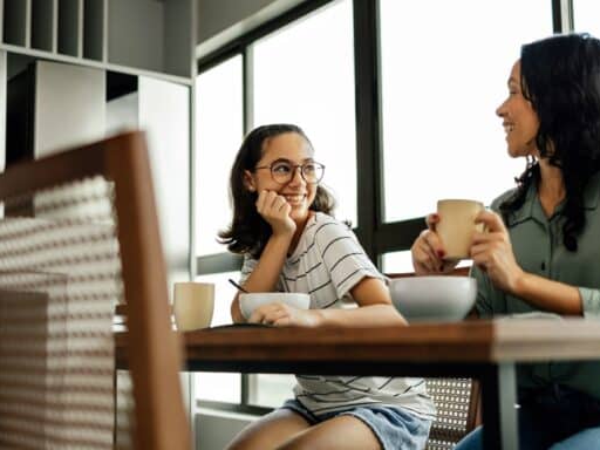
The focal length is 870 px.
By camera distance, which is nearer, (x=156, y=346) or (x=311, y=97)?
(x=156, y=346)

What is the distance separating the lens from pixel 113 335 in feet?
2.34

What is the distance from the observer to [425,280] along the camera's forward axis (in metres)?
1.04

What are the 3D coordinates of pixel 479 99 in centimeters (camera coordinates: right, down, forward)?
(57, -40, 273)

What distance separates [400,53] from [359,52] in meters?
0.16

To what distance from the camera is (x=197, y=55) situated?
13.5 feet

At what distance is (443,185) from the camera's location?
2.83m

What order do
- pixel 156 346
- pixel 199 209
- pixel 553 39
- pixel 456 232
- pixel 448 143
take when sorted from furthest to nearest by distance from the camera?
pixel 199 209 → pixel 448 143 → pixel 553 39 → pixel 456 232 → pixel 156 346

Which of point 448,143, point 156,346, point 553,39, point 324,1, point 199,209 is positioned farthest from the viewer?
point 199,209

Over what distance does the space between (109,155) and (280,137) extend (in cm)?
133

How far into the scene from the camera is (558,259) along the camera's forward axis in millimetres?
1398

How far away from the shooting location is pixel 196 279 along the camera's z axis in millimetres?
3789

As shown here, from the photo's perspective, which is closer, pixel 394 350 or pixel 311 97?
pixel 394 350

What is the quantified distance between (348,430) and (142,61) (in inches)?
111

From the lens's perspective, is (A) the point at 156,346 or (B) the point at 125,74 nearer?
(A) the point at 156,346

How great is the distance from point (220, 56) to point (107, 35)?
24.0 inches

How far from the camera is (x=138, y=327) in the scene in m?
0.65

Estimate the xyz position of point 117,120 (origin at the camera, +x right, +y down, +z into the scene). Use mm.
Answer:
(-715, -412, 3467)

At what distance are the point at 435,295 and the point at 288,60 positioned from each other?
2.73 m

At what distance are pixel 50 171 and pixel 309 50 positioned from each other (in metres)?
2.91

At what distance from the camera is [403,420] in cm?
162

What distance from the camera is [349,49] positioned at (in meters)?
3.28

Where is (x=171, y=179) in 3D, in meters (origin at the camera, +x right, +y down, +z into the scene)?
(-0.52, -0.18, 3.57)
